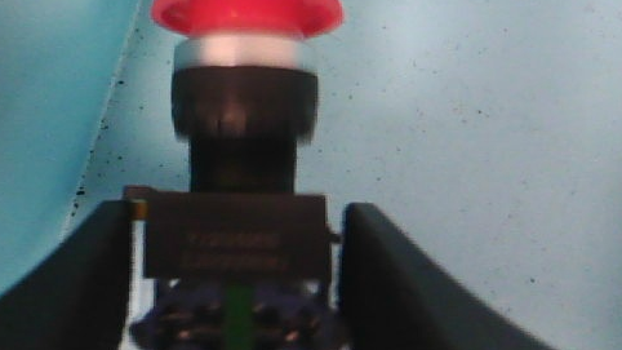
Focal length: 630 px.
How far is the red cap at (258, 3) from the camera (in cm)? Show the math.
Physical size ≈ 3.7 cm
Endpoints: (154, 2), (340, 4)
Apparent size = √((340 − 154)² + (4 − 2)²) = 186 px
Depth = focal length × physical size ÷ apparent size = 630 × 3.7 ÷ 186 = 12.5 cm
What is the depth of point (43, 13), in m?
0.141
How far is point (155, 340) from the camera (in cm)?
10.4
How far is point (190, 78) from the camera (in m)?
0.116
